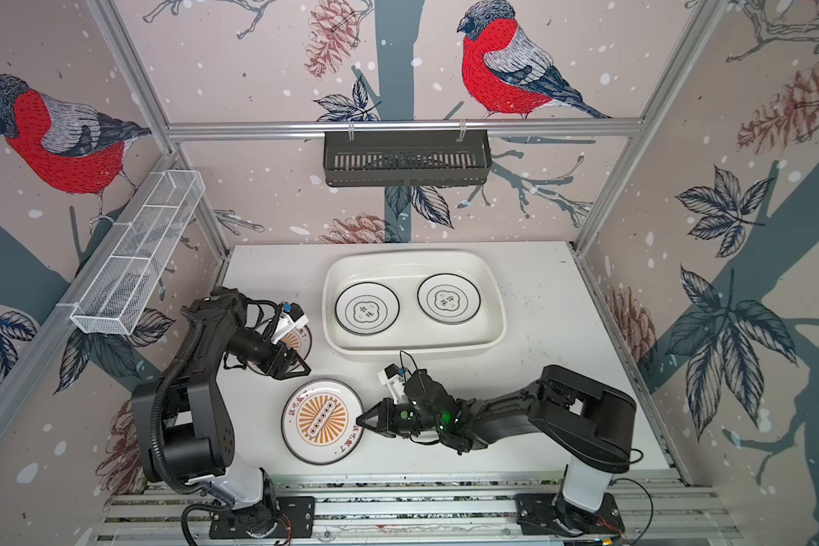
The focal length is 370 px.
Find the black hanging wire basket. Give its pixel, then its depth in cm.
(379, 158), 108.1 cm
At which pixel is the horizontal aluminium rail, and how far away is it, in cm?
(101, 125), 77.0 cm
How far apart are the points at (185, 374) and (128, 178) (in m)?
0.600
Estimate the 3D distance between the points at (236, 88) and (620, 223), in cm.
107.8
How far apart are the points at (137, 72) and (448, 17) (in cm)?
68.8
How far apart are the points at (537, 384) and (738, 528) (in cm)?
62.0
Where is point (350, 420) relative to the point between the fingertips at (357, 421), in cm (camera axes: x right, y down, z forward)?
-1.4, -0.1, 0.6
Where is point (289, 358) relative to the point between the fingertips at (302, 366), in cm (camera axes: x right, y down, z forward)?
-1.0, -3.5, -8.4
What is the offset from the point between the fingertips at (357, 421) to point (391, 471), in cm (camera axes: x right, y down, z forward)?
7.5, 10.4, -0.8
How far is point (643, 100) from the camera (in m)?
0.906
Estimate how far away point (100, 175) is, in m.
0.767
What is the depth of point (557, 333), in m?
1.024
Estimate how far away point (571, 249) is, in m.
1.248
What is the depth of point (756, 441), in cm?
67.1
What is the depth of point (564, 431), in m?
0.473
